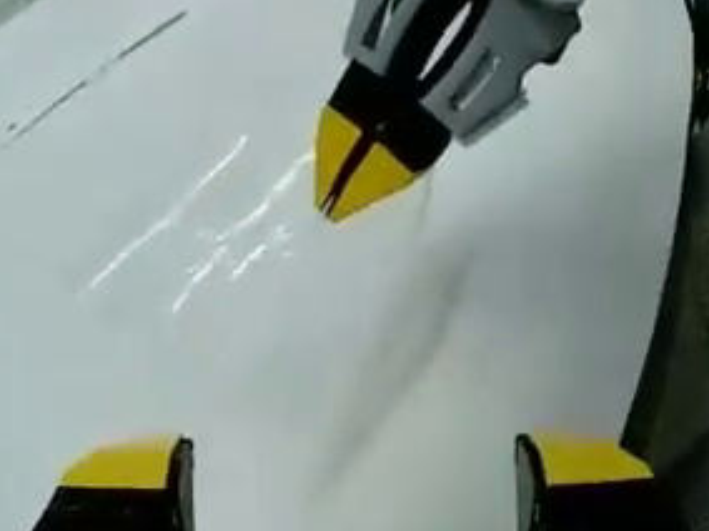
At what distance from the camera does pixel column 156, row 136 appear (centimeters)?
It's 40.9 cm away.

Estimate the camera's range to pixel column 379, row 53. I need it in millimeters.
That's 197 mm.

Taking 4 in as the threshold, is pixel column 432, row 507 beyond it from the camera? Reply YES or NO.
YES

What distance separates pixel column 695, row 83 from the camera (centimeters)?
Depth: 34.9 cm.

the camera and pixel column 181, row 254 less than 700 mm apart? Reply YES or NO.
YES

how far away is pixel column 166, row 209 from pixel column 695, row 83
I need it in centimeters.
It comes to 42.1 cm.

